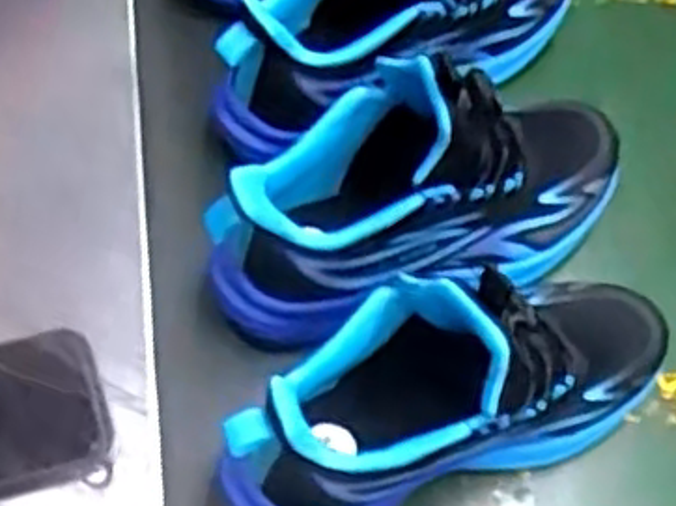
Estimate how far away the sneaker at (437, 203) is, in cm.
59.8
